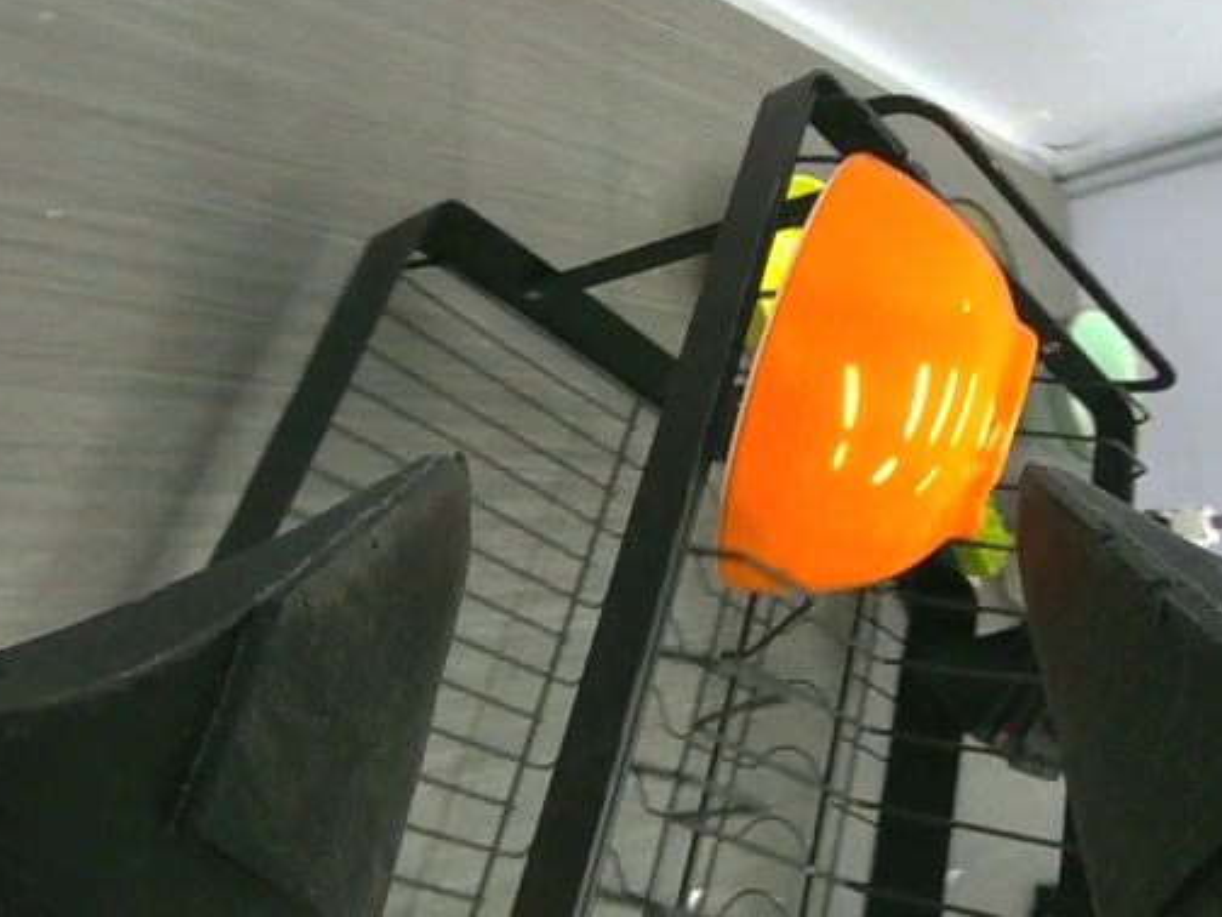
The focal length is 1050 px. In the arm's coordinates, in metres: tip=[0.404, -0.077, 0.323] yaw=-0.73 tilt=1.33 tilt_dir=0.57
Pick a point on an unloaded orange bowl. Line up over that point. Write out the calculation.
Unloaded orange bowl: at (895, 352)
Spot straight below the gripper: (67, 602)
Offset right in the picture: about 0.082 m
Offset up in the picture: about 0.044 m
Picture right, in the arm's axes = (cos(yaw), sin(yaw)) = (cos(-0.73), sin(-0.73)) = (0.745, -0.667)
Picture up, in the arm's axes = (-sin(yaw), cos(yaw)) = (0.667, 0.745)
Move = offset right * picture right + offset up * picture up = 0.082 * (0.745, -0.667) + 0.044 * (0.667, 0.745) = (0.090, -0.022) m
Target = tip + move = (0.404, -0.077) + (0.090, -0.022) = (0.494, -0.099) m
Distance to move = sqrt(0.090^2 + (-0.022)^2) = 0.093 m
Already lined up (within 0.02 m)? 0.093 >= 0.02, so no
